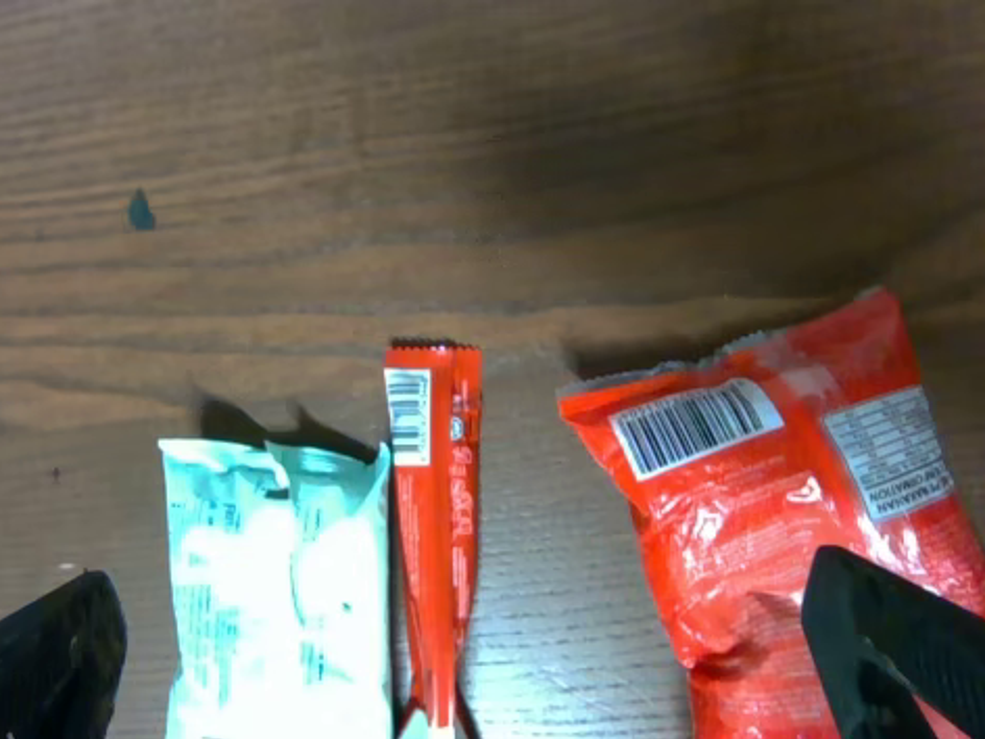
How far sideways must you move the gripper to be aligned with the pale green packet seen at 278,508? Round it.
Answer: Left: 6 centimeters.
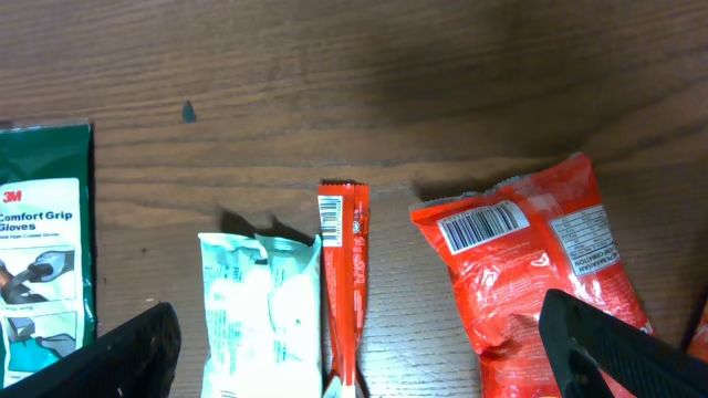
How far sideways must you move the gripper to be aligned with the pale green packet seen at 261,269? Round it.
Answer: Left: 5 centimeters.
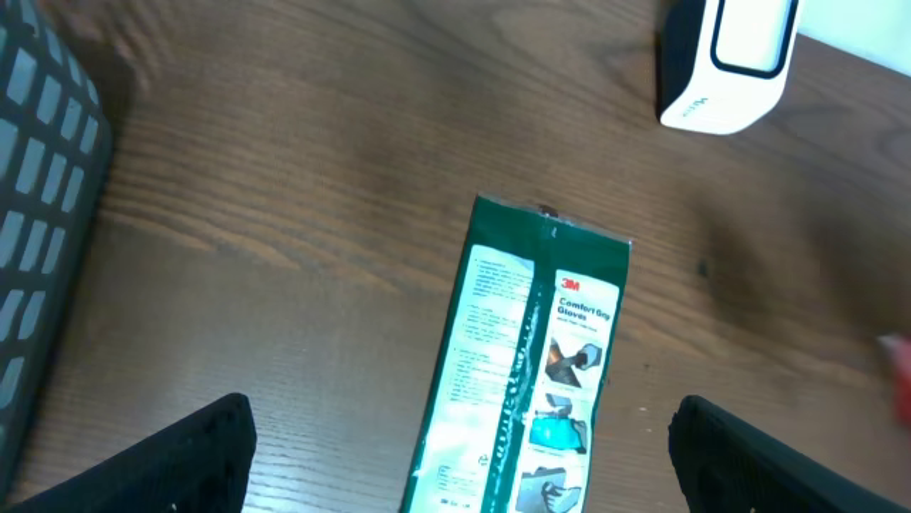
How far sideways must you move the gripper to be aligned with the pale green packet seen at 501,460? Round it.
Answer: Right: 3 centimeters.
